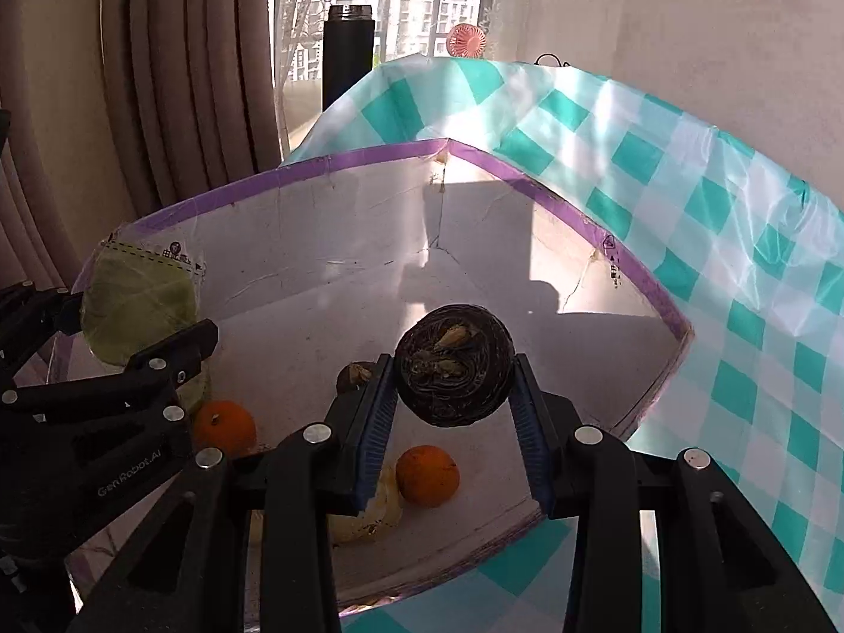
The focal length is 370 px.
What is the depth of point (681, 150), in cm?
38.2
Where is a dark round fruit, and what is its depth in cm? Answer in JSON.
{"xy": [455, 357], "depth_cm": 11.1}
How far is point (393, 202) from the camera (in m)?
0.308
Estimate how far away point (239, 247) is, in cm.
25.4
